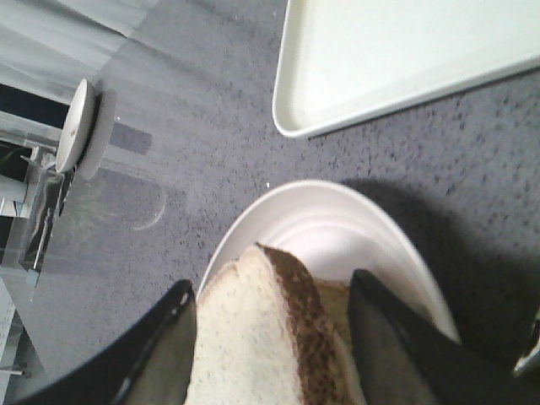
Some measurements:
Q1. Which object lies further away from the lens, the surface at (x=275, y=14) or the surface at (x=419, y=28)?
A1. surface at (x=275, y=14)

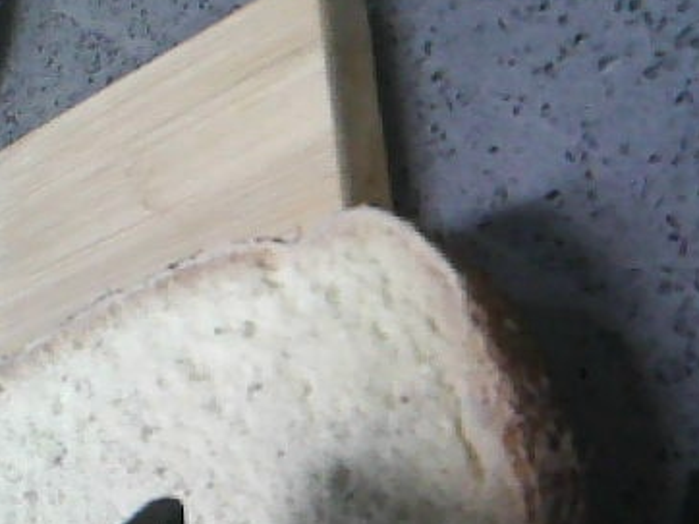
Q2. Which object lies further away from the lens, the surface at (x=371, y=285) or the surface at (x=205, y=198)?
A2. surface at (x=205, y=198)

